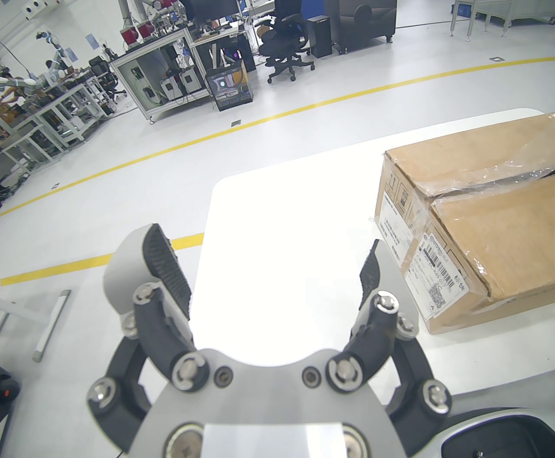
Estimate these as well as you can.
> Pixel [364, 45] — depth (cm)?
~285.3 centimetres.
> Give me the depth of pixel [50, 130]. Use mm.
~3224 millimetres.
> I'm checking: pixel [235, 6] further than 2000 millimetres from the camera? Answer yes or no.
Yes.
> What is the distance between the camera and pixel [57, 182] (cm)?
~272.8 centimetres.
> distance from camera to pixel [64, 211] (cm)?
~214.4 centimetres.
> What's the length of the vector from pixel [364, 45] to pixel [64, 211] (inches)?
~176.7 inches.
